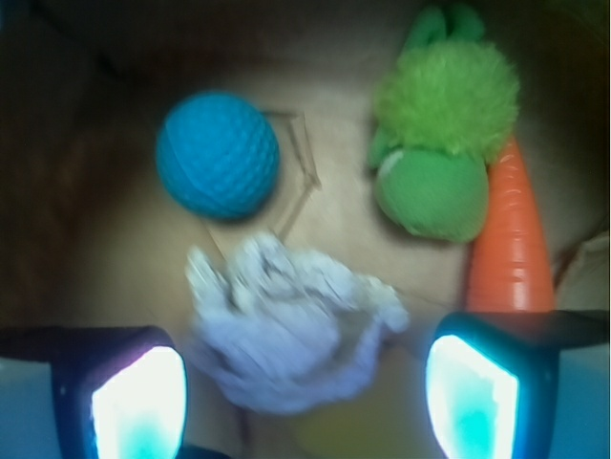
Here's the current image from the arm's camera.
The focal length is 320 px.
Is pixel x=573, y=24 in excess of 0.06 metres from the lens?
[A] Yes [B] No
A
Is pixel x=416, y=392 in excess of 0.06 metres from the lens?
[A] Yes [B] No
A
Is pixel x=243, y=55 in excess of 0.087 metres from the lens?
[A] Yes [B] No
A
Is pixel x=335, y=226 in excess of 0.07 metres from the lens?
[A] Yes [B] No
A
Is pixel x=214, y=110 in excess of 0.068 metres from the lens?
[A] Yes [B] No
A
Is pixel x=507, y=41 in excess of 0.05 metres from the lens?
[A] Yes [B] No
A
